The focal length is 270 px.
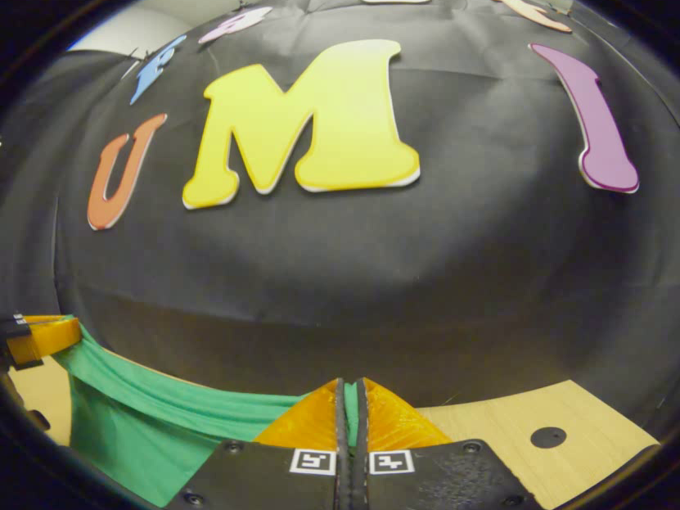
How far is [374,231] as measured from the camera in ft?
1.431

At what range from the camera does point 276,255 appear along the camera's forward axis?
459mm

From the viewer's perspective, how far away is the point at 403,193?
0.427 metres

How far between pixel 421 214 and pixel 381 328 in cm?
24.6

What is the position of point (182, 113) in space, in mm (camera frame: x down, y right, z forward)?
(-412, -410, 480)

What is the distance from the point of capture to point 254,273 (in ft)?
1.538

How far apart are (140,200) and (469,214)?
0.732 metres

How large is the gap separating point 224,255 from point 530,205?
0.619 meters

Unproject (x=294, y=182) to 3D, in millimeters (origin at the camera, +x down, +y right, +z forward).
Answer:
(-150, -85, 458)

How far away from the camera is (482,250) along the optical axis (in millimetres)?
423

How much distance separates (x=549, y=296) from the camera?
41.7 centimetres

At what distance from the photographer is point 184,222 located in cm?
48.8

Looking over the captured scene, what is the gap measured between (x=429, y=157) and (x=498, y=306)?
1.143 ft

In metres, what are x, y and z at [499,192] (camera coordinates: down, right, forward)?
(-0.137, 0.299, 0.414)

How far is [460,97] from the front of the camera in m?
0.412

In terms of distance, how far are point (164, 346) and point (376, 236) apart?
59.4 cm

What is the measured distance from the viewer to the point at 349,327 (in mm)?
468

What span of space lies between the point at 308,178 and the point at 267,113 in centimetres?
20.8
